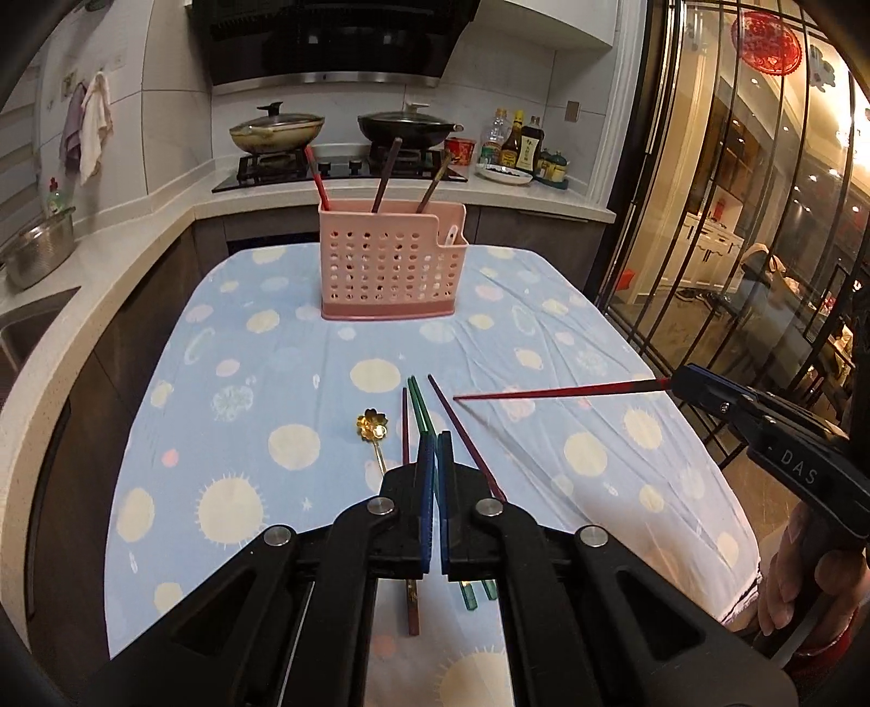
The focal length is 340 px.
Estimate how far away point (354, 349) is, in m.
0.384
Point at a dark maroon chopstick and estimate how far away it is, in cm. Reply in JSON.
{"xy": [469, 445], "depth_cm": 30.3}
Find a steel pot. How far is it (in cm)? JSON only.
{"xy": [270, 134], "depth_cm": 71.7}
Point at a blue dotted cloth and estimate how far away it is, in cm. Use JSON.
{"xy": [243, 438], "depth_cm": 26.8}
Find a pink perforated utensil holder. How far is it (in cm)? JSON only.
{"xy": [387, 264], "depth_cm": 38.6}
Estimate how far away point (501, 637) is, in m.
0.172
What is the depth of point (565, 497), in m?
0.271
